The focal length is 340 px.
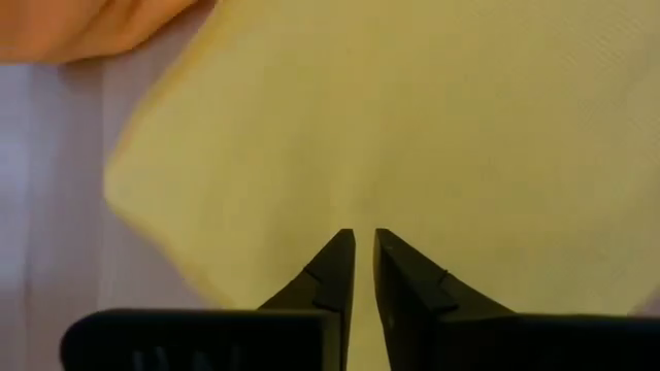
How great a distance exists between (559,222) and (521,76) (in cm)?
5.6

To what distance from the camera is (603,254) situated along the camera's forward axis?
119mm

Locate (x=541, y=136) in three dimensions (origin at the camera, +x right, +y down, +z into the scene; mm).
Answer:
(77, -19, 122)

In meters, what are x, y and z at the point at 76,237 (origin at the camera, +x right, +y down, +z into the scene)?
(-0.133, 0.025, 0.172)

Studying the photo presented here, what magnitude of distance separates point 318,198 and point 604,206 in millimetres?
106

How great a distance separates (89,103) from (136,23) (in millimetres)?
51

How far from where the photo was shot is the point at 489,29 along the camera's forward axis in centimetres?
12.5

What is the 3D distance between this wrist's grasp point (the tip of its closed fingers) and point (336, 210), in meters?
0.034

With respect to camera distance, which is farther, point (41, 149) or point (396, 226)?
point (41, 149)

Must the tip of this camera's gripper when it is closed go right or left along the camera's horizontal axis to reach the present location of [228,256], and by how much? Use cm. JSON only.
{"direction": "left", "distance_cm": 5.8}

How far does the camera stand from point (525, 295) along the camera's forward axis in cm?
12.5

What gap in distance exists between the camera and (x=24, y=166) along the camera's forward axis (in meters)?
0.180

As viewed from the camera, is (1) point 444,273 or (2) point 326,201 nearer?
(1) point 444,273

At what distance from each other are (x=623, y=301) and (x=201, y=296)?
0.558ft

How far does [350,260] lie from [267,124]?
0.281 ft

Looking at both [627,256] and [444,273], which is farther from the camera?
[627,256]

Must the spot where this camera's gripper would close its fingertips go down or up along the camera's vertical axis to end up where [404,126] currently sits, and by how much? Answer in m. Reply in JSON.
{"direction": "up", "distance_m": 0.044}

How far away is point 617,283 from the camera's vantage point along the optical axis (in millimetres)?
118

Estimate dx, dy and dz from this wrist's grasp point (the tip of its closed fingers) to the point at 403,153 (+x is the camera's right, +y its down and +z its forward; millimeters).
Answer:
(18, -33, 24)

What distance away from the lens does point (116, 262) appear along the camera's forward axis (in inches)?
6.57

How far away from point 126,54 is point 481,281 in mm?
192

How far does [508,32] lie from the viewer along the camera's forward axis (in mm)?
124

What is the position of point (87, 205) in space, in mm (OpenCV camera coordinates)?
(-126, 8, 170)

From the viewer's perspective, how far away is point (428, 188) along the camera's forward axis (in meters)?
0.132

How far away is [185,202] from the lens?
15.7 cm

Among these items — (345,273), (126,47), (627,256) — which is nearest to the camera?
(345,273)

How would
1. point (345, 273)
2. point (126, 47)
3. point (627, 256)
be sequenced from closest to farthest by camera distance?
point (345, 273)
point (627, 256)
point (126, 47)
